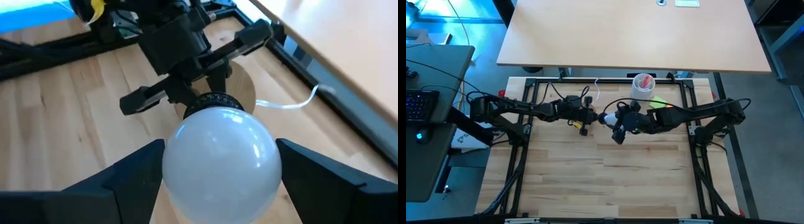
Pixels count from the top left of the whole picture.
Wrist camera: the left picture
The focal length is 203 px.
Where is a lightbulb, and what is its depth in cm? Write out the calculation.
Pixel: (217, 158)
Opposite edges: (179, 128), (265, 208)
Apparent size = sqrt((265 - 179)^2 + (208 - 128)^2) = 117 px
True size ≈ 5.5 cm
Distance from the camera = focal length * true size / apparent size = 203 * 5.5 / 117 = 9.5 cm
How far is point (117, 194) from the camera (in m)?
0.060
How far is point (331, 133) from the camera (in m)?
0.400
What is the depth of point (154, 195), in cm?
9.2
